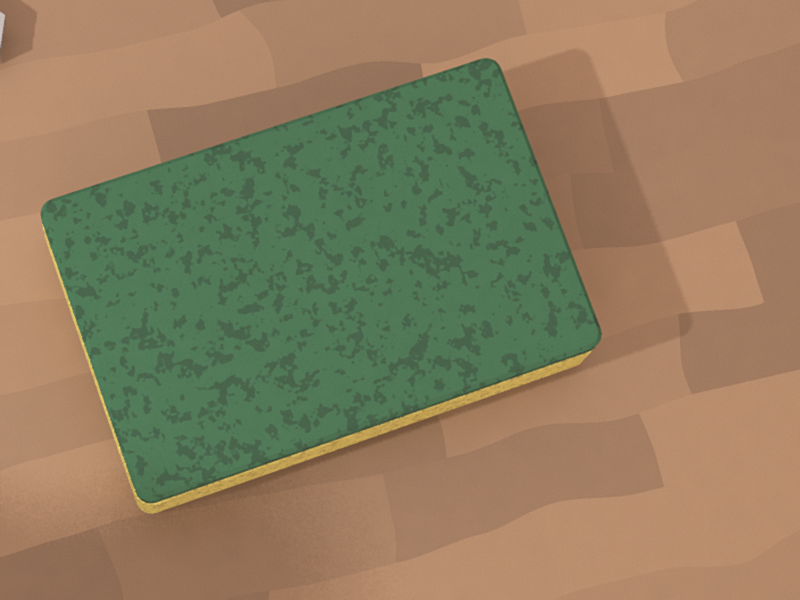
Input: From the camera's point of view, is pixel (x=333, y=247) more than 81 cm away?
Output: No.
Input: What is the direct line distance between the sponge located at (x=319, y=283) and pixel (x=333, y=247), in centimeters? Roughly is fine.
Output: 1
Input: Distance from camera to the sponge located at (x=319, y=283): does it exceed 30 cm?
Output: Yes.
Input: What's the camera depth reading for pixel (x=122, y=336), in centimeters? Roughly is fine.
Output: 54
